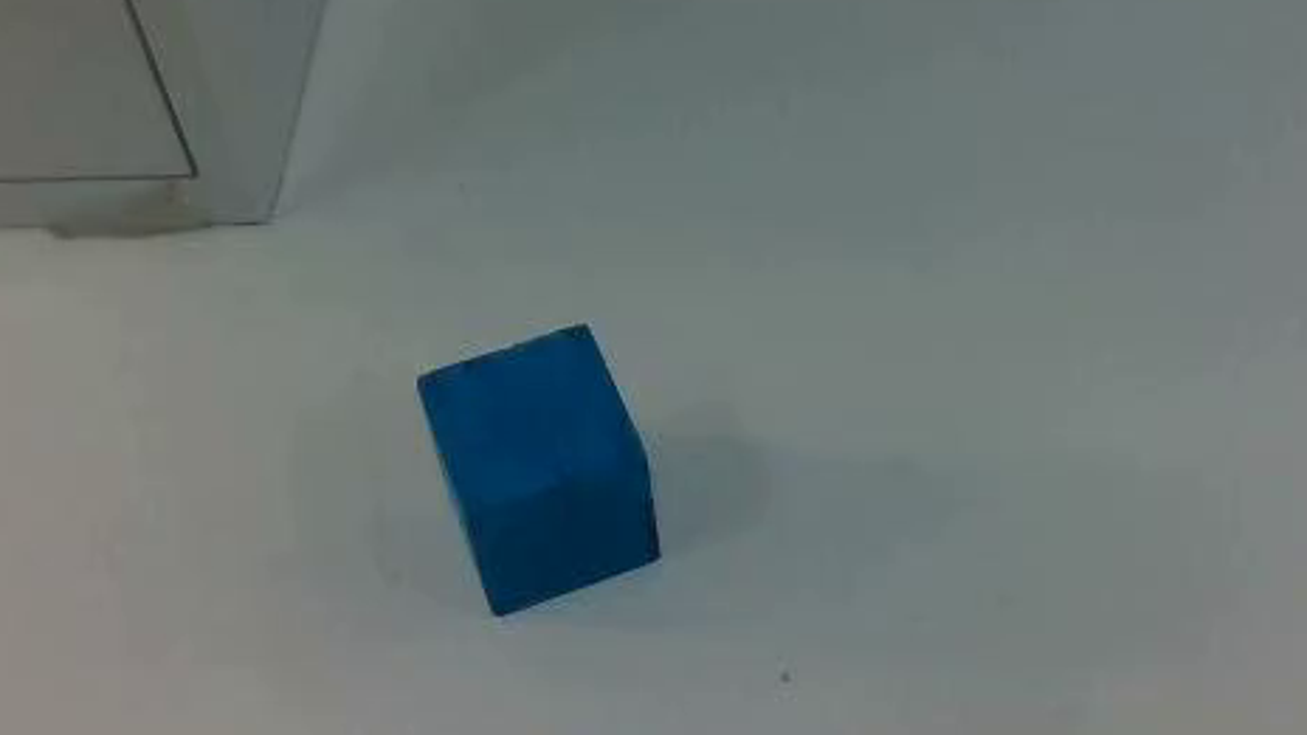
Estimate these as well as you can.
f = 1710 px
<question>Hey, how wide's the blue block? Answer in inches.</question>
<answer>1.9 inches</answer>
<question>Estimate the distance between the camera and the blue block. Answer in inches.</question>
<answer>17.3 inches</answer>
